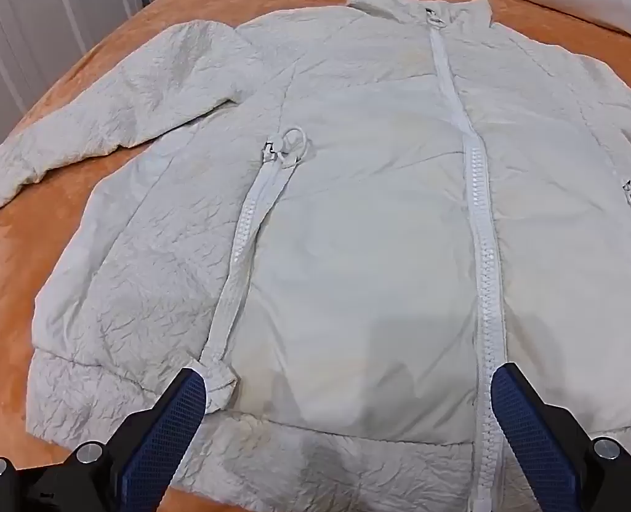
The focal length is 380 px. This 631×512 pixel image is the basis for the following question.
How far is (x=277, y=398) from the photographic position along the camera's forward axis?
18.3 centimetres

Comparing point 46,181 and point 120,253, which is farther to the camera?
point 46,181

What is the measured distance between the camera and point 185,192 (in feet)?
0.927

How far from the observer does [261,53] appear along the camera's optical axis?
0.432 meters

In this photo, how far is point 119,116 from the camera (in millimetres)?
392

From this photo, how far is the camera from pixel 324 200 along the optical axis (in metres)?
0.257

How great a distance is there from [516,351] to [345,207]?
0.141m

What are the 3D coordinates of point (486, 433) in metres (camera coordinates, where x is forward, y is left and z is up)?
(0.163, -0.084, -0.089)

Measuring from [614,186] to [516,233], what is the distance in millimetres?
134

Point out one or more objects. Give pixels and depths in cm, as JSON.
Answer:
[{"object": "large white puffer jacket", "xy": [380, 225], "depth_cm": 24.0}, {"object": "orange bed cover", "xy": [60, 200], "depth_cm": 32.9}]

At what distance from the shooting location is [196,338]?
0.679 ft

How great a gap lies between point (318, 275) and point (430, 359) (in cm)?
8.0

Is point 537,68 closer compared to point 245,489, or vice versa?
point 245,489

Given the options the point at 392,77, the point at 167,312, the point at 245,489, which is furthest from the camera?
the point at 392,77

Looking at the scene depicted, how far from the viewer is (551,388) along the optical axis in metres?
0.167

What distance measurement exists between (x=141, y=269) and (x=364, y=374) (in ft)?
0.519

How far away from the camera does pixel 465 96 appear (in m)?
0.342

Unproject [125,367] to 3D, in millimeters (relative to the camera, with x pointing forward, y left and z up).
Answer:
(198, 113, -64)
